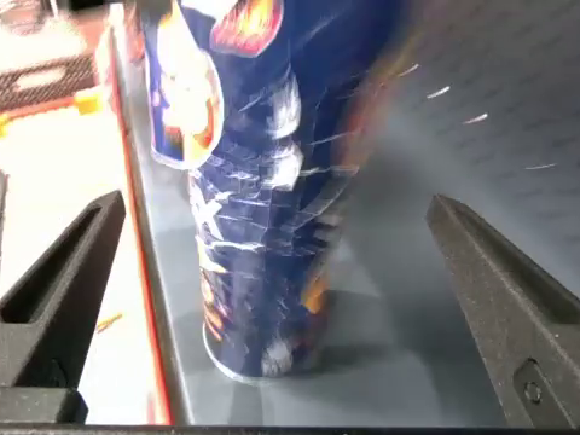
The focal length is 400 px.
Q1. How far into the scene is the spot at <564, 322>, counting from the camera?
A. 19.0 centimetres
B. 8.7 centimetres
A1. B

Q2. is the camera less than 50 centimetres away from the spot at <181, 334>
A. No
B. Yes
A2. B

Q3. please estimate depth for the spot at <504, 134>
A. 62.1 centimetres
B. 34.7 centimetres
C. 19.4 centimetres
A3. B

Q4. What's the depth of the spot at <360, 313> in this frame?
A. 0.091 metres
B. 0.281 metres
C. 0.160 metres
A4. B

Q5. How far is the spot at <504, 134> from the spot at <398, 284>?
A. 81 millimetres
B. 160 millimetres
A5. B

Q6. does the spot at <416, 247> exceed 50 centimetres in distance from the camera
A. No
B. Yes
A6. A

